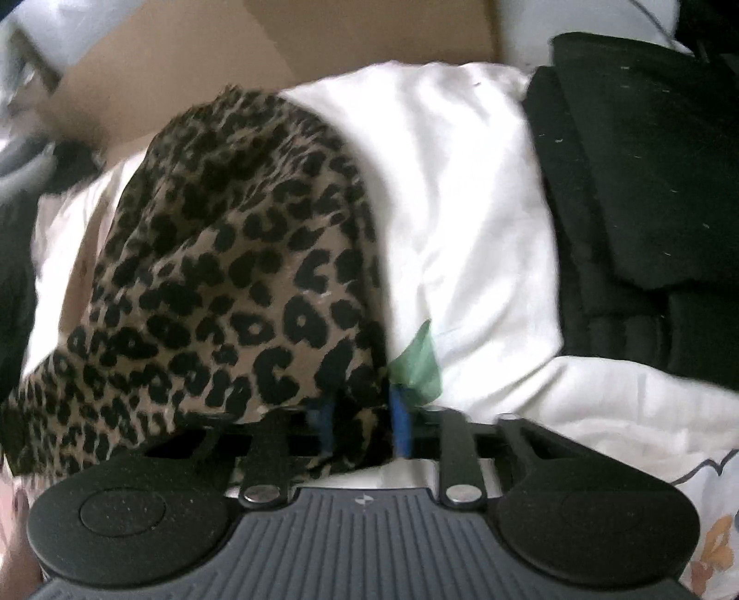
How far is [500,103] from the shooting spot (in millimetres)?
196

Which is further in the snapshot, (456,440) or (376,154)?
(376,154)

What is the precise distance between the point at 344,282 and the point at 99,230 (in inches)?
12.38

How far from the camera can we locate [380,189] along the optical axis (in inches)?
7.67

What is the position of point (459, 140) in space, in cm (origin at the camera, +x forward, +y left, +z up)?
(19.5, -6.4, 11.3)

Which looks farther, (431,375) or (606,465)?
(431,375)

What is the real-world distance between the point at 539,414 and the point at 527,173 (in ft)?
0.438

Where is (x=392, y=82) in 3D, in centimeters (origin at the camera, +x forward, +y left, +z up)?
(24.4, -2.8, 19.9)

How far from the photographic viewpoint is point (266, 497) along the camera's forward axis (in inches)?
2.20

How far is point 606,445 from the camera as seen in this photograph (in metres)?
0.108

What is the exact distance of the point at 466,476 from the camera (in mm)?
62

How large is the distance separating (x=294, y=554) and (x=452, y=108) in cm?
26.0

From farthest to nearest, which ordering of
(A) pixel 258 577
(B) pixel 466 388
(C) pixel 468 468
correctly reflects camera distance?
(B) pixel 466 388 → (C) pixel 468 468 → (A) pixel 258 577

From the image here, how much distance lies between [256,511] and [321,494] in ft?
0.043

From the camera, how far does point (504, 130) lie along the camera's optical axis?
184mm

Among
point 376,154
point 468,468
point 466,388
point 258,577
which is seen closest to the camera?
point 258,577

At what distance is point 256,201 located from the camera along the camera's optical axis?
16.7 centimetres

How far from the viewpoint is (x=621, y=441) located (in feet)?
0.345

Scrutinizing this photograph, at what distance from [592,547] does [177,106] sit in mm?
619

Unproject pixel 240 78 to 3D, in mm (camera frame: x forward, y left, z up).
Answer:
(354, 158, 313)

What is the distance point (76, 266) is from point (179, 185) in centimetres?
17.5

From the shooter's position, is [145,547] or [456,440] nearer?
[145,547]

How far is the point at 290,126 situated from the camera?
205 millimetres
